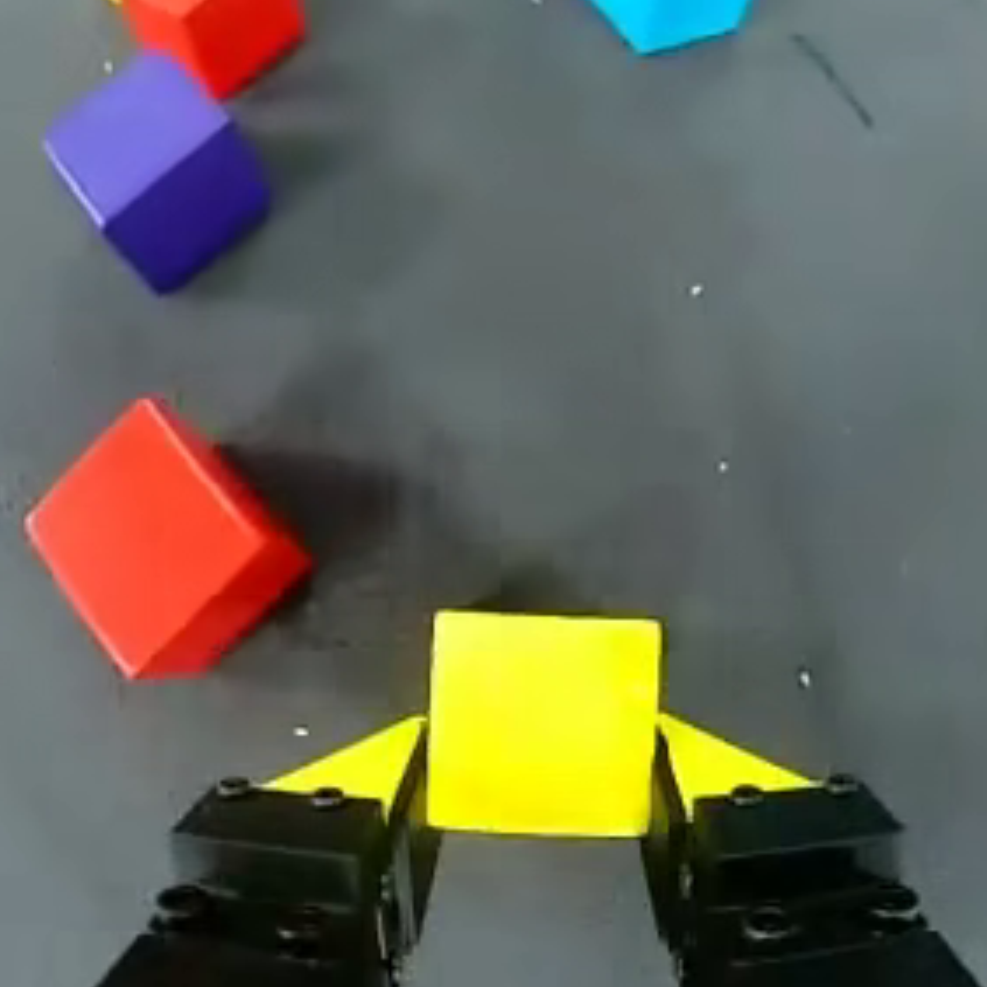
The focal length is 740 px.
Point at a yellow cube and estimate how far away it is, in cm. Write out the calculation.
Location: (547, 701)
Endpoints: (428, 720), (655, 731)
Size in the image = sqrt((655 - 428)^2 + (731 - 720)^2) = 227 px
Physical size ≈ 3.0 cm
Depth = focal length * physical size / size in the image = 740 * 3.0 / 227 = 9.8 cm
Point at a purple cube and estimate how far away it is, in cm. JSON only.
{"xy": [148, 152], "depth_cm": 10.5}
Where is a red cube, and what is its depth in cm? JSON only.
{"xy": [211, 1], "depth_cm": 11.7}
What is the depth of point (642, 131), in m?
0.149
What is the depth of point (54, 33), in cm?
14.4
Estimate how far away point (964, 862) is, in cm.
11.9
